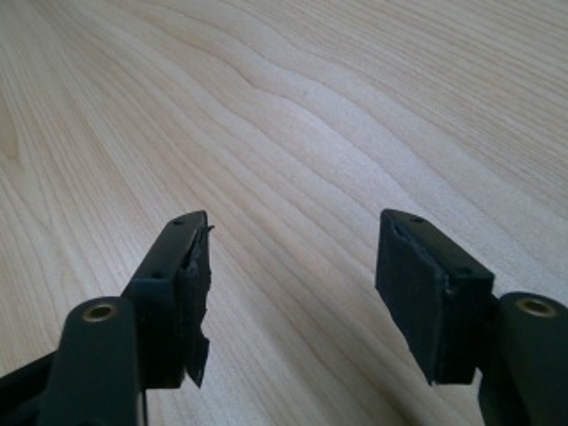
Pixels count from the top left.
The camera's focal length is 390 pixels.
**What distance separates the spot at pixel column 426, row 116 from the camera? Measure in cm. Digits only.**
15

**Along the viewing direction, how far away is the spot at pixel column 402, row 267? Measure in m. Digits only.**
0.09

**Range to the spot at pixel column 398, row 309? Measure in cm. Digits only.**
9

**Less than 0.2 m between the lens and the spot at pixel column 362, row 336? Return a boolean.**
True

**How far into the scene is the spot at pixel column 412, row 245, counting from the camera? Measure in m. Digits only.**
0.08

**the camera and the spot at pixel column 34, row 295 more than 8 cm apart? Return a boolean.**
True

